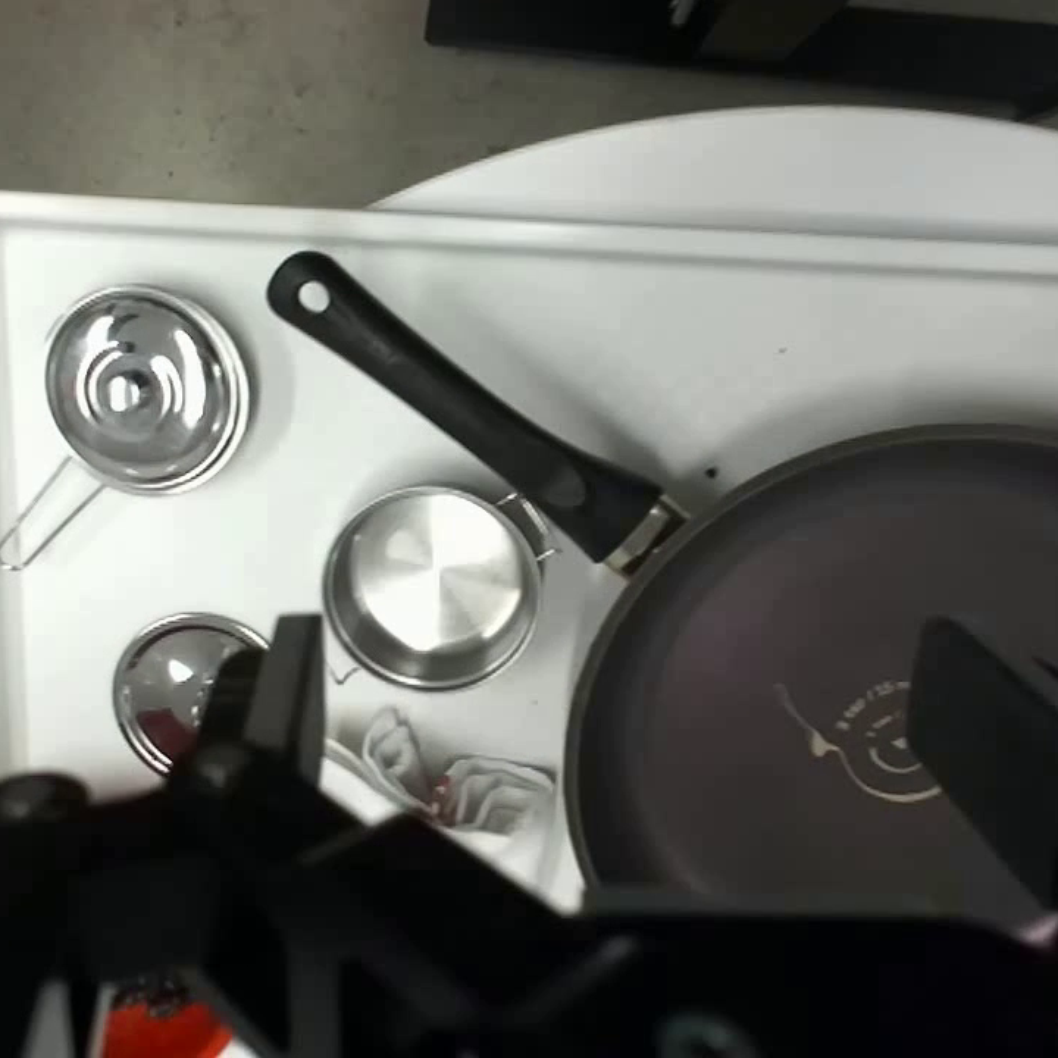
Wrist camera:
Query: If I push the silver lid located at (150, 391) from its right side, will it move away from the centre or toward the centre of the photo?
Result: Away from the centre
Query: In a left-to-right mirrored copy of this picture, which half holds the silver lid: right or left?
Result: Right
